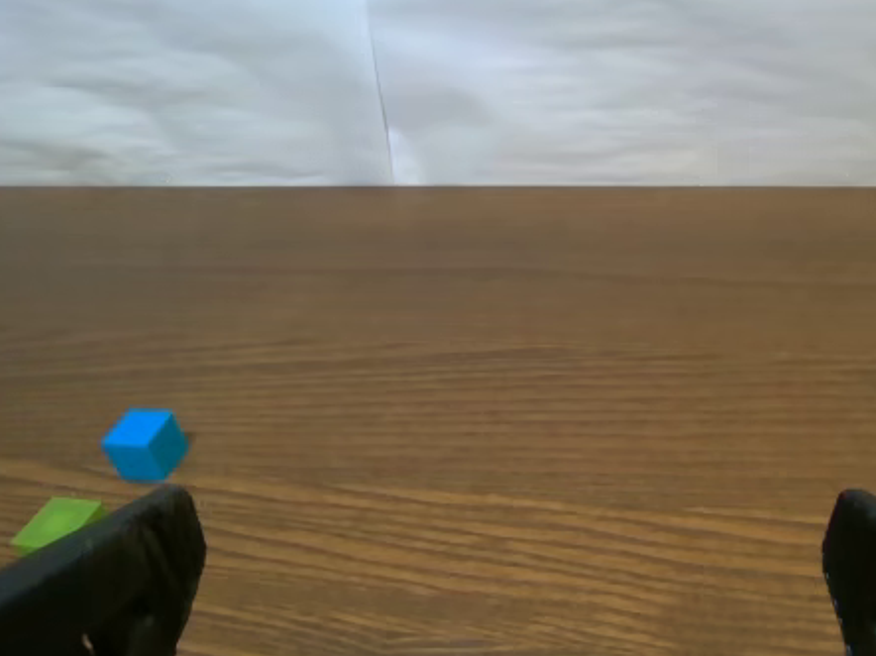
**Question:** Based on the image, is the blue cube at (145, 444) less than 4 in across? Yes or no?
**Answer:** yes

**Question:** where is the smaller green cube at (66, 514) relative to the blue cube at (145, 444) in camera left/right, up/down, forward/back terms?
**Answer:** 0.5 in to the left, 0.9 in down and 1.7 in back

